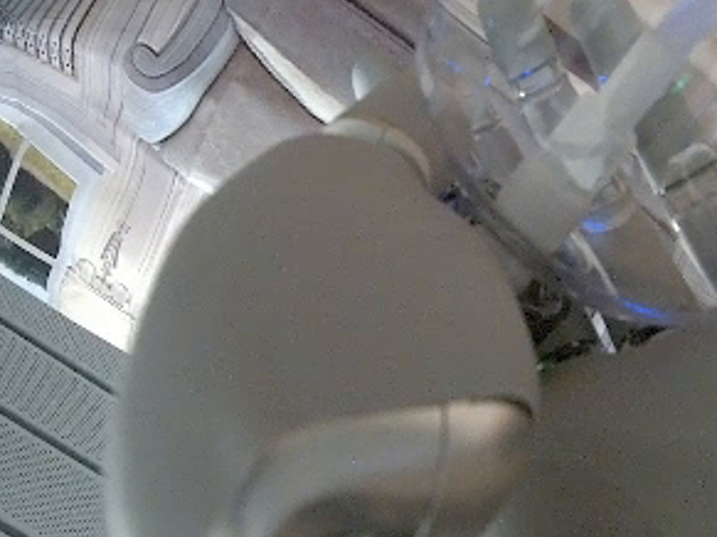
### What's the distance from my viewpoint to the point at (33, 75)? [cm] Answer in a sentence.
The point at (33, 75) lies at roughly 71.8 cm from the camera.

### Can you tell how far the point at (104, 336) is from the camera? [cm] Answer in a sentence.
The point at (104, 336) sits 86.9 cm from the camera.

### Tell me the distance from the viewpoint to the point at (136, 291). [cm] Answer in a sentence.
The point at (136, 291) is at a depth of 78.9 cm.

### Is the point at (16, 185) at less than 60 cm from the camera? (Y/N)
N

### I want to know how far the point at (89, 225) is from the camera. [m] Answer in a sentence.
The point at (89, 225) sits 0.781 m from the camera.

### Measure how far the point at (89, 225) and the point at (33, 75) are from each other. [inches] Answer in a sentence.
Measured point to point, the point at (89, 225) and the point at (33, 75) are 6.9 in apart.

